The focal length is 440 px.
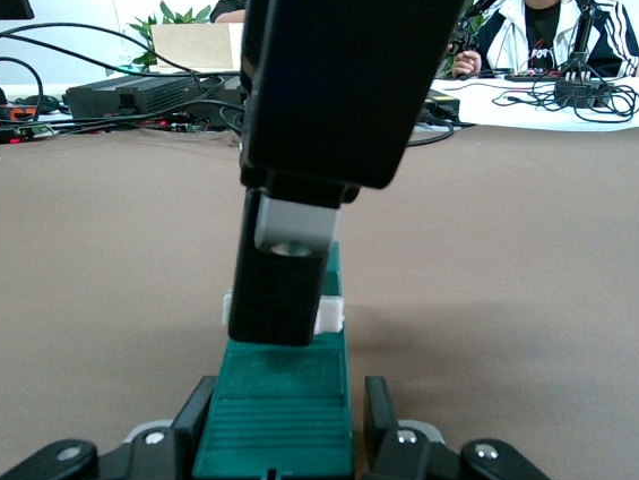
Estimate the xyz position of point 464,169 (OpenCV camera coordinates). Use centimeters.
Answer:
(14.5, -7.1, 43.8)

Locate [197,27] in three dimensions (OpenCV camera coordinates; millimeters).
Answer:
(-283, -491, 1032)

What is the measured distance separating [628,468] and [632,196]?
29.6 cm

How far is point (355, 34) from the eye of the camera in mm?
90

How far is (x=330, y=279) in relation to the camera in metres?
0.171

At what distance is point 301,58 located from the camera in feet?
0.301

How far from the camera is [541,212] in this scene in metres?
0.336

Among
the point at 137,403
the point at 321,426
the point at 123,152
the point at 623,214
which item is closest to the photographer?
the point at 321,426

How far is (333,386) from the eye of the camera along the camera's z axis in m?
0.136

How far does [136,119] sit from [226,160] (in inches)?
8.19

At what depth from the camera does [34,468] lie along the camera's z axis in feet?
0.330

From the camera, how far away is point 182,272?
27.0 centimetres

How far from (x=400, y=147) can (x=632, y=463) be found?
13.8 centimetres

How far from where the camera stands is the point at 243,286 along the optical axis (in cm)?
12.9

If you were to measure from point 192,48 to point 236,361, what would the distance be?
1.075m

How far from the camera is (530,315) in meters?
0.220

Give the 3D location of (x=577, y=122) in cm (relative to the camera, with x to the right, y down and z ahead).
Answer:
(39.3, -17.8, 65.9)

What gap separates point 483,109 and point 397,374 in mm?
702

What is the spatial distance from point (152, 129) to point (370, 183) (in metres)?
0.590

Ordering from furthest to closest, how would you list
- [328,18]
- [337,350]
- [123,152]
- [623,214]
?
[123,152] > [623,214] > [337,350] > [328,18]

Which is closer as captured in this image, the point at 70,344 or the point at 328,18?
the point at 328,18

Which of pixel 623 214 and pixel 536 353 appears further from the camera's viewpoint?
pixel 623 214

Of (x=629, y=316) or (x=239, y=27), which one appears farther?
(x=239, y=27)
